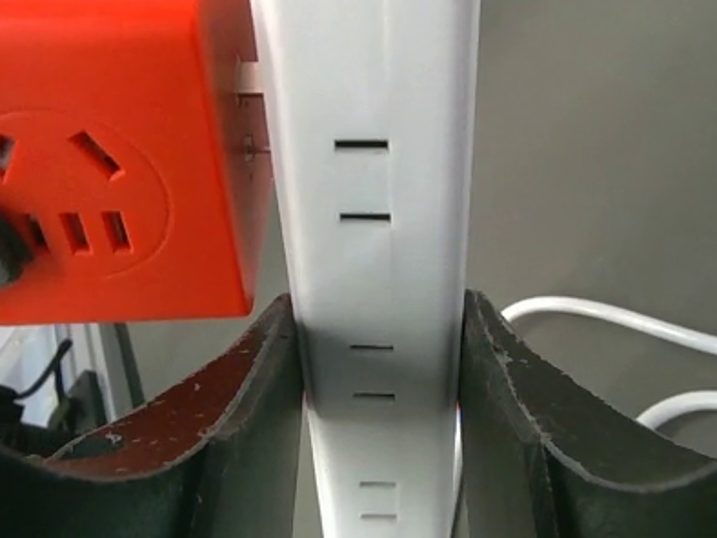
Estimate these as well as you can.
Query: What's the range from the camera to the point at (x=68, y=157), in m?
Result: 0.101 m, roughly.
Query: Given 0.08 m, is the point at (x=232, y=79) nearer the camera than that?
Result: Nope
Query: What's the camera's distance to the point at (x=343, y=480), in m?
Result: It's about 0.142 m away.
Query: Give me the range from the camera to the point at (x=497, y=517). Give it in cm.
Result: About 9.7 cm.
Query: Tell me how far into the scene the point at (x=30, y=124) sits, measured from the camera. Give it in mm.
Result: That's 97 mm.
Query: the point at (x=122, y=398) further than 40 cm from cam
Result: Yep
